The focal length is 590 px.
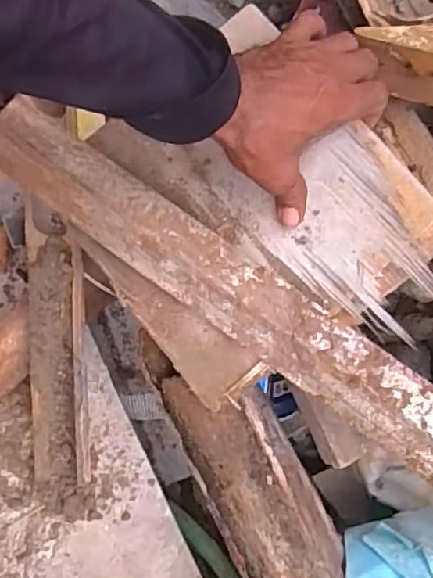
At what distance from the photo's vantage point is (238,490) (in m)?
0.449

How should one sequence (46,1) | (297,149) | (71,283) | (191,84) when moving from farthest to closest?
(71,283), (297,149), (191,84), (46,1)

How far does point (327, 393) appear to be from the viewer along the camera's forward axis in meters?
0.409

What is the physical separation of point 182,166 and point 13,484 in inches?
12.61

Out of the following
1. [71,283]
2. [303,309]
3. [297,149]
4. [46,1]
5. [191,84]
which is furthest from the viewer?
[71,283]

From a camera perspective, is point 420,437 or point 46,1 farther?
point 420,437

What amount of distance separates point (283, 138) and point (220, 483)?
0.848 feet

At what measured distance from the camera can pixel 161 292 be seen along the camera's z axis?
0.443 m

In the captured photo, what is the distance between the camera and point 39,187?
452 mm

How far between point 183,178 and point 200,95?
0.449ft

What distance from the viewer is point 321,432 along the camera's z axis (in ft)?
1.517

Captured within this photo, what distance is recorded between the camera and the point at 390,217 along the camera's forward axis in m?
0.416

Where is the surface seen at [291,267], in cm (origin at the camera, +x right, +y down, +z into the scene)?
(5.6, -1.6, 43.1)

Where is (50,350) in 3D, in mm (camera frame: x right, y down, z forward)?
(-142, 52, 536)

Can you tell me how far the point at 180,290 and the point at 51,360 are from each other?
0.542 feet

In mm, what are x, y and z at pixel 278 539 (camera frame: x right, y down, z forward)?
(47, 181, 444)

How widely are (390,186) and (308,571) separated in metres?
0.286

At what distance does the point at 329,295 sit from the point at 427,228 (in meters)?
0.086

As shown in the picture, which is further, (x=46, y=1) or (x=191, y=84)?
(x=191, y=84)

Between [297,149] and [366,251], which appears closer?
[297,149]

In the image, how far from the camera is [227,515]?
0.457 metres

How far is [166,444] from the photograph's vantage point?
2.048 feet

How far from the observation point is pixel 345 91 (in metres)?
0.379
